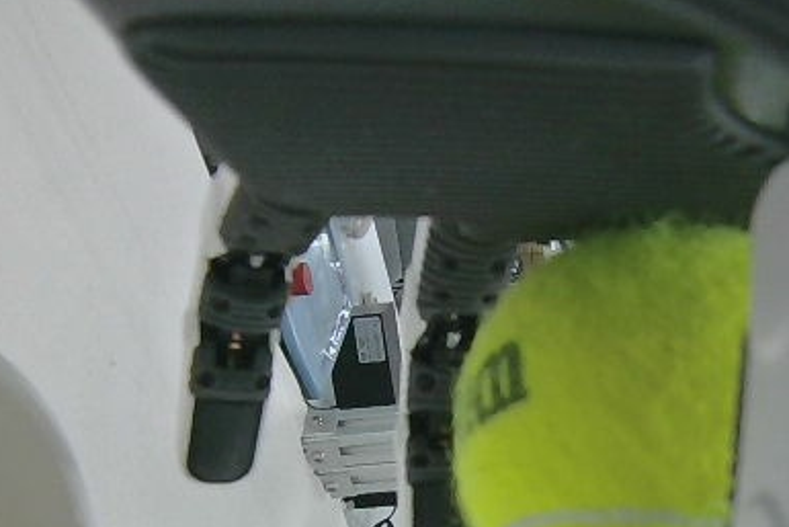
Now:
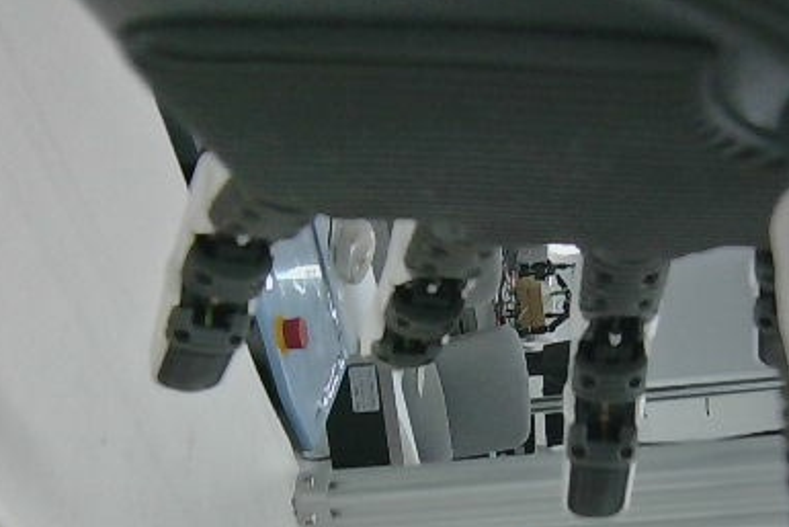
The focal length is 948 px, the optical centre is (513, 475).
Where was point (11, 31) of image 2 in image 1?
out of view
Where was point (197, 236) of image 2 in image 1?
moved
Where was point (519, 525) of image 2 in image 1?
hidden
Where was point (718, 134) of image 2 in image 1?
on the gripper
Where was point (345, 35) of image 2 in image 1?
on the gripper
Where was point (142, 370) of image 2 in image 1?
[149, 296]
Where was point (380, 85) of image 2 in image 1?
on the gripper
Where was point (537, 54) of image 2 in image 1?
on the gripper
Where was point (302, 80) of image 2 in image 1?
on the gripper
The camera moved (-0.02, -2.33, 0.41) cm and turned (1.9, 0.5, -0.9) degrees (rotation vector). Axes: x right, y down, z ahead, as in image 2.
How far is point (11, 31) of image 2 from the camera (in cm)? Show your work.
Match in image 1: out of view, so can't triangulate
Estimated depth ~ 36.9 cm
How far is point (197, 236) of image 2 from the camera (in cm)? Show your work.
Match in image 1: it moved, so can't triangulate
Estimated depth ~ 17.3 cm
